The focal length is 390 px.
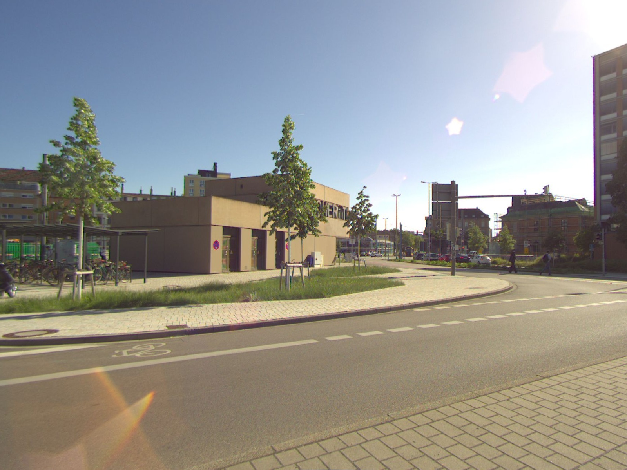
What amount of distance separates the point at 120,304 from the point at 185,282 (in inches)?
264

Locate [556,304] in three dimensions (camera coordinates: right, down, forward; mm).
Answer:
(6421, 1764, 9866)

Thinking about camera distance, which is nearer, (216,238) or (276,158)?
(276,158)

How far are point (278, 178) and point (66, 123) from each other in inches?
255

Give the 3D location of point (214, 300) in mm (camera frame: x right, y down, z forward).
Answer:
(-2833, 1811, 11200)

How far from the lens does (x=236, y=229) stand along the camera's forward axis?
2607 centimetres

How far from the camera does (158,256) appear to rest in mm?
25312

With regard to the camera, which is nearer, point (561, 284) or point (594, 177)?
point (561, 284)

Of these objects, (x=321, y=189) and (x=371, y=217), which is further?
(x=321, y=189)

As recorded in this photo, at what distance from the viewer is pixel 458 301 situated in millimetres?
10590

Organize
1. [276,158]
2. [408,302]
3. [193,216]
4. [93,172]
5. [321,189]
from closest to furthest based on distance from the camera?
[408,302]
[93,172]
[276,158]
[193,216]
[321,189]

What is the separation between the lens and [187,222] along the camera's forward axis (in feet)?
79.8

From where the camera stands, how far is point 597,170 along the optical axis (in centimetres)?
7064

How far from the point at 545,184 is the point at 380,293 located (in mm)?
22344

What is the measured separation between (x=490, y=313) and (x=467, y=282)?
8665 mm

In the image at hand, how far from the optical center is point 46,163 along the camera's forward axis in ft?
38.7

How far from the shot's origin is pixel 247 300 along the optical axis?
11.0m

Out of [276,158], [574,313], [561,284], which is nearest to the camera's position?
[574,313]

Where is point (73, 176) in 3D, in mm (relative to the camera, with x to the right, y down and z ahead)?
(-6707, -1574, 11168)

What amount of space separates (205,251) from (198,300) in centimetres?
1265

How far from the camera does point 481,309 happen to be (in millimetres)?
9113

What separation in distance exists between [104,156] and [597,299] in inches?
579

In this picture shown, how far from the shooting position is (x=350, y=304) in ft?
31.4
